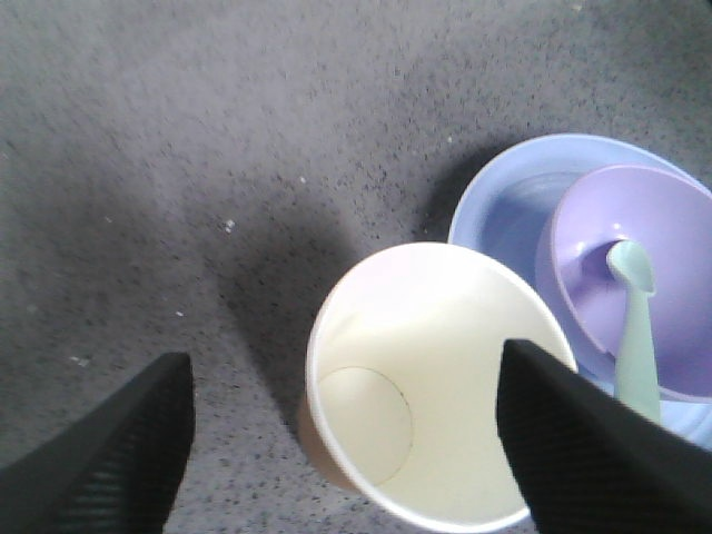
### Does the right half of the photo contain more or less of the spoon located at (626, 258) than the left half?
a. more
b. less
a.

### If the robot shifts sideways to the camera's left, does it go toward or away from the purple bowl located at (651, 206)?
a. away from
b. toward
a.

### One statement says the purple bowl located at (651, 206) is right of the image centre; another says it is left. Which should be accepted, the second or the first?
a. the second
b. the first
b.

